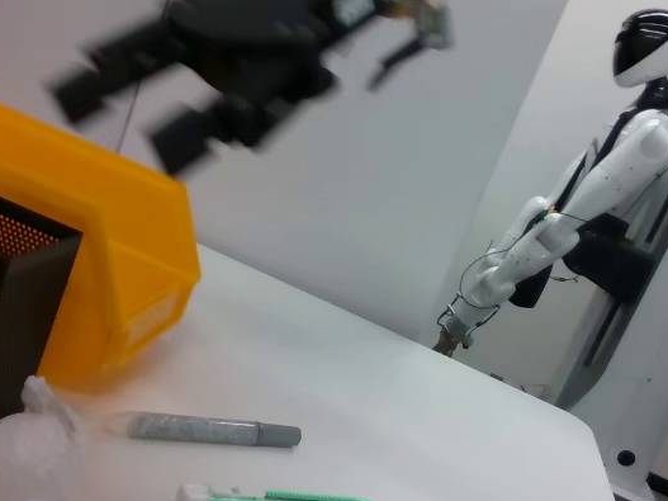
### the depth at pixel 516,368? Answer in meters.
About 2.62 m.

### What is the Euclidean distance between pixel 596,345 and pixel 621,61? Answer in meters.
About 0.75 m.

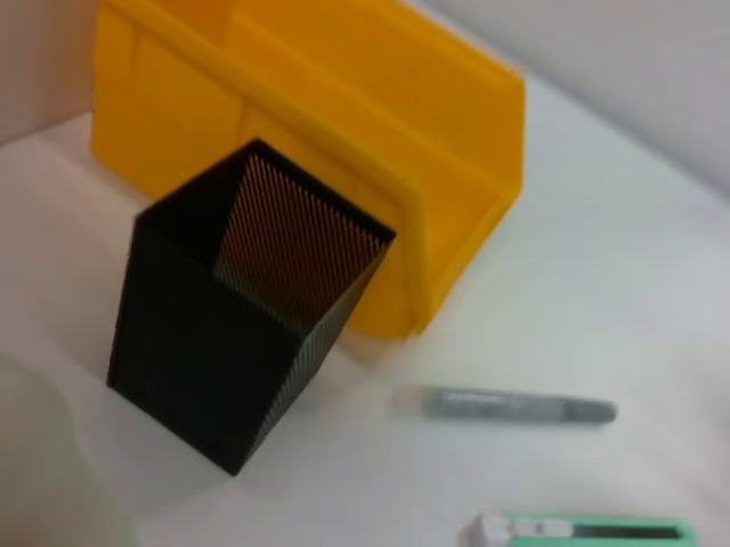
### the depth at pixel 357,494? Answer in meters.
About 0.32 m.

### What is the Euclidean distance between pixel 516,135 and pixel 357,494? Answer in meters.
About 0.22 m.

